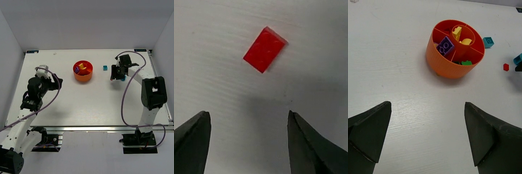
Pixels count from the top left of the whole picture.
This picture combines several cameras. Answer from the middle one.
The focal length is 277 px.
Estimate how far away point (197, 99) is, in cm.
20.2
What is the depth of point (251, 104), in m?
0.194
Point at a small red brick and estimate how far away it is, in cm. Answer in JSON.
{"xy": [265, 49], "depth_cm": 16.9}
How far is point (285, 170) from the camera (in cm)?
20.6
